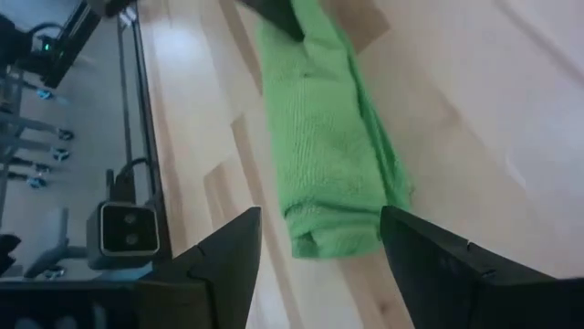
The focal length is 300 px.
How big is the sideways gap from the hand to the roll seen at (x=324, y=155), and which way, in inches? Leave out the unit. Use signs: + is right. +0.2
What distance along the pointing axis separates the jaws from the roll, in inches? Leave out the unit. 1.6
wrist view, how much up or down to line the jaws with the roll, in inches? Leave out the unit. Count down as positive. -0.4
